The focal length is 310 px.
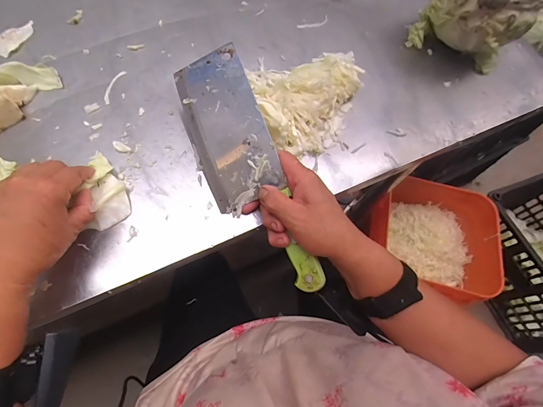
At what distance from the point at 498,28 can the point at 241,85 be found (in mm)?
352

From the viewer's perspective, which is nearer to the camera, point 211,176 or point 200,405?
point 200,405

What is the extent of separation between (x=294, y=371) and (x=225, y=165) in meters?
0.231

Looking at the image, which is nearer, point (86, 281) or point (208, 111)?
point (86, 281)

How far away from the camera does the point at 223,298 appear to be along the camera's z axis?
0.640 meters

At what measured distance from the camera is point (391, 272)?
0.305m

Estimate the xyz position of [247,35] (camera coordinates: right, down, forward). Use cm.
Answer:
(-3.9, -26.0, 47.4)

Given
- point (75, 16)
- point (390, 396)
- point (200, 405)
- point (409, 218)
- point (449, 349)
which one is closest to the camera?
point (390, 396)

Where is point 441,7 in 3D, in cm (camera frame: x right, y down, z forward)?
(23.3, -27.1, 44.4)

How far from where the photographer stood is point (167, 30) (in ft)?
1.525

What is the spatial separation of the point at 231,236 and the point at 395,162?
22.9cm

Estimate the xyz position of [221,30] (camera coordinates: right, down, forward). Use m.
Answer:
(-0.078, -0.268, 0.471)

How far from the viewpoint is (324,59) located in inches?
16.62

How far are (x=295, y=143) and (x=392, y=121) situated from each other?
0.143 metres

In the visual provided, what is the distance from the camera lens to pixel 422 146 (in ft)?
1.378

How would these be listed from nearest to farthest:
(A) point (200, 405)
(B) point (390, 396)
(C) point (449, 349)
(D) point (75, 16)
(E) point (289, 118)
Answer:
1. (B) point (390, 396)
2. (A) point (200, 405)
3. (C) point (449, 349)
4. (E) point (289, 118)
5. (D) point (75, 16)

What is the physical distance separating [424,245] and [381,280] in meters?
0.711

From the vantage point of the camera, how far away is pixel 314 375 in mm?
301

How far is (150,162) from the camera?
0.365 m

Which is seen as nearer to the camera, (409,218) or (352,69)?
(352,69)

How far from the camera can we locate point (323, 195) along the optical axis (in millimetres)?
304

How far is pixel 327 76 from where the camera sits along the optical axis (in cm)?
38.3

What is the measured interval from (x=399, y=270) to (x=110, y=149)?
0.358 metres
